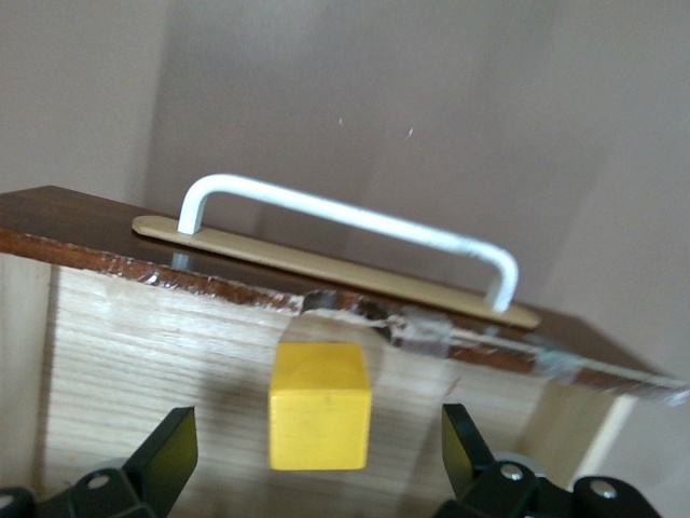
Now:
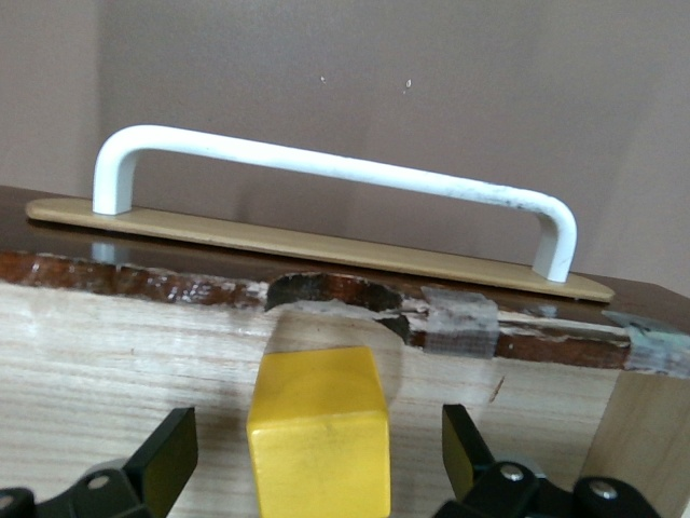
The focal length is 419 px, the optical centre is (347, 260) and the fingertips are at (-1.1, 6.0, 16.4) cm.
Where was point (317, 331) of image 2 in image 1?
[321, 328]
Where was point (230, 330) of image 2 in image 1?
[255, 322]
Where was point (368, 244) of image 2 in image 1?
[365, 269]
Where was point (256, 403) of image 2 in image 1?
[275, 377]
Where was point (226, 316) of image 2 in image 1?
[253, 311]
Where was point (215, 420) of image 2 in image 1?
[234, 389]
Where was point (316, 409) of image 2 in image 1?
[320, 385]
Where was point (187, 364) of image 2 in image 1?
[218, 344]
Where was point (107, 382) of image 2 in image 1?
[155, 352]
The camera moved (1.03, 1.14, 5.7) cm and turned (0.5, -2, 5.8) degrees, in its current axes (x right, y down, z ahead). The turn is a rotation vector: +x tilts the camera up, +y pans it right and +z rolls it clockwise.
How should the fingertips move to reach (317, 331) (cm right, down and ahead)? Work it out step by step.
Match in image 1: (321, 328)
Lens distortion: small
Corrected for the turn = (321, 328) rotated by (-0.5, 2, -5.8) degrees = (343, 333)
Disparity in x = 343 - 317 = 26 px
Pixels from centre = 343 - 347 = -4 px
Depth = (focal length * move right - pixels from centre * move ahead) / disparity = (419 * 1.03 - (-4) * 5.7) / 26 = (431.57 - (-22.8)) / 26 = 454.37 / 26 = 17.5 cm
Right of the camera = (x - centre x) * depth / focal length = (317 - 347) * 17.5 / 419 = -1.3 cm
Down from the camera = (y - centre y) * depth / focal length = (331 - 260) * 17.5 / 419 = 3.0 cm
Offset = (right, down, depth) - fingertips = (-1.3, 3.0, 17.5) - (-1.1, 6.0, 16.4) = (-0.2, -3.0, 1.1) cm
Between the fingers? no
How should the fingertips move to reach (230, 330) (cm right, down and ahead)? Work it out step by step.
Match in image 1: (255, 322)
Lens distortion: small
Corrected for the turn = (255, 322) rotated by (-0.5, 2, -5.8) degrees = (277, 334)
Disparity in x = 277 - 230 = 47 px
Pixels from centre = 277 - 347 = -70 px
Depth = (focal length * move right - pixels from centre * move ahead) / disparity = (419 * 1.03 - (-70) * 5.7) / 47 = (431.57 - (-399)) / 47 = 830.57 / 47 = 17.7 cm
Right of the camera = (x - centre x) * depth / focal length = (230 - 347) * 17.7 / 419 = -4.9 cm
Down from the camera = (y - centre y) * depth / focal length = (330 - 260) * 17.7 / 419 = 3.0 cm
Offset = (right, down, depth) - fingertips = (-4.9, 3.0, 17.7) - (-1.1, 6.0, 16.4) = (-3.8, -3.0, 1.3) cm
Between the fingers? no
